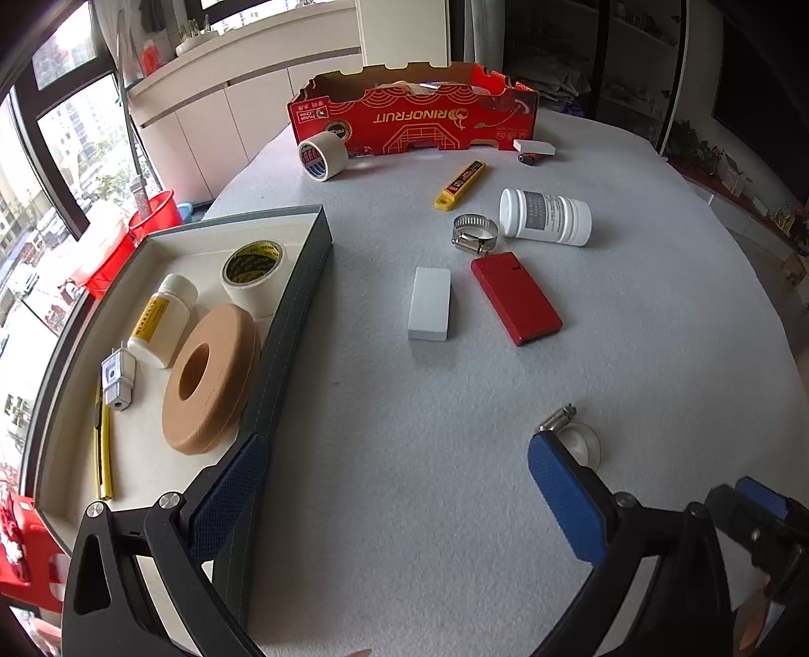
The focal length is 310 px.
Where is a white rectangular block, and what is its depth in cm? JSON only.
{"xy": [428, 320], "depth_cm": 17.8}
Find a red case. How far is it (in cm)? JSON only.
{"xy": [518, 299], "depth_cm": 18.1}
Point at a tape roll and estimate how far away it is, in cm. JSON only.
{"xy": [324, 156], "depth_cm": 26.1}
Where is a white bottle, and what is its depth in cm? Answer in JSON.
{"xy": [529, 215], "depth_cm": 19.7}
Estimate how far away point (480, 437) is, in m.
0.150
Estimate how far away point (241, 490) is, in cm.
8.5
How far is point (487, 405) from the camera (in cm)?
15.9
